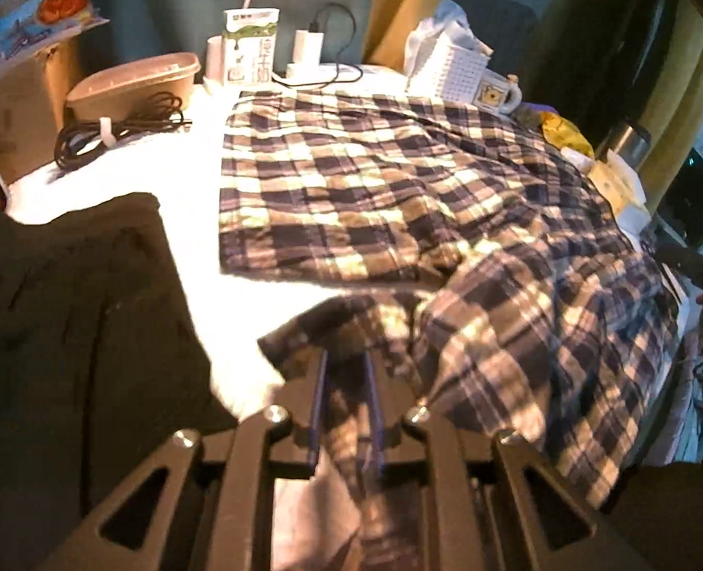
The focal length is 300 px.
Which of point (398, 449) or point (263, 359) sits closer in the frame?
point (398, 449)

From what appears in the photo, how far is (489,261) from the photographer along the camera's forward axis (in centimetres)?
16.4

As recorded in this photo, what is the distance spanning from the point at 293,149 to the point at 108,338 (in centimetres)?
20.0

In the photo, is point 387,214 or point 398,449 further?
point 387,214

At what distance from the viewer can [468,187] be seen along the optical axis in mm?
241

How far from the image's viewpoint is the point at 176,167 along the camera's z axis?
19.8cm

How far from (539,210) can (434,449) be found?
27.2 cm

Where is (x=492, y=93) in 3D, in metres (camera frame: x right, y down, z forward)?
(0.244, -0.326, 0.386)

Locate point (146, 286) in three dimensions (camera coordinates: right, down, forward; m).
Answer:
(-0.100, 0.001, 0.121)

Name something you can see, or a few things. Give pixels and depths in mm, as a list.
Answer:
- pants [394,184]: 223 mm

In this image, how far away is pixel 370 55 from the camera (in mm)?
386

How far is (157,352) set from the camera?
10.9 centimetres

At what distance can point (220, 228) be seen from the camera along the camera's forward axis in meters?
0.16

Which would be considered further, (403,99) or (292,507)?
(403,99)

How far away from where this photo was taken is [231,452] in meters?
0.06

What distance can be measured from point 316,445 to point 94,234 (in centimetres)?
15.7

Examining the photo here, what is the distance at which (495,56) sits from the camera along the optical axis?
25.23 inches

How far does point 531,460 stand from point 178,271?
17.9 cm
